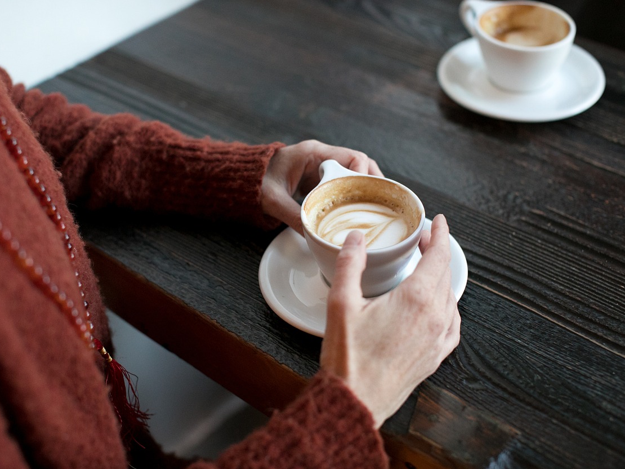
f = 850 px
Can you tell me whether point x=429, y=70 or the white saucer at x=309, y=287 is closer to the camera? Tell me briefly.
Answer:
The nearer one is the white saucer at x=309, y=287.
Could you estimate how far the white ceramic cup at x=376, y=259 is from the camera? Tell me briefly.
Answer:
It's 0.562 m away.
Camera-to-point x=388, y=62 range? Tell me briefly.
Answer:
About 0.892 m.
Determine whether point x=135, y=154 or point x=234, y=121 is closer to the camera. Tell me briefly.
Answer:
Point x=135, y=154 sits closer.
